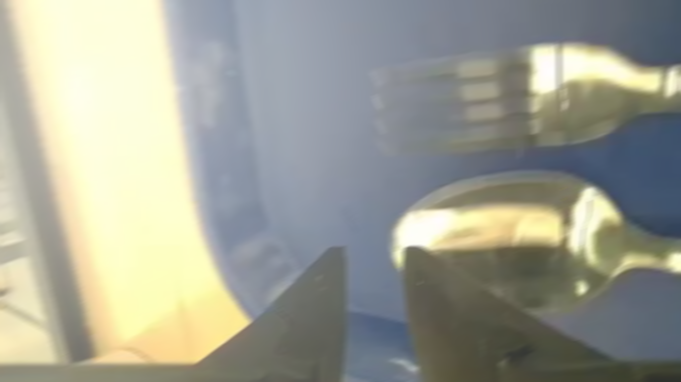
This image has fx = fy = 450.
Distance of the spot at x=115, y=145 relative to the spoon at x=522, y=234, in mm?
222mm.

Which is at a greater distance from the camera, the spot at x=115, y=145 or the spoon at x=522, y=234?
The spot at x=115, y=145.

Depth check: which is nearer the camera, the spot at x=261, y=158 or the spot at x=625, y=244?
The spot at x=625, y=244.

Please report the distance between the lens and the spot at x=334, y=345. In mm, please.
69mm.

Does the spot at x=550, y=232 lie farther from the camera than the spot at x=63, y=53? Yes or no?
No.

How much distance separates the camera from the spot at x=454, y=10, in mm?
131mm.

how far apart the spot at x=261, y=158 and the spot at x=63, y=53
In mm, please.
156mm.

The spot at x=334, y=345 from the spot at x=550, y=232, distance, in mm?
74mm.

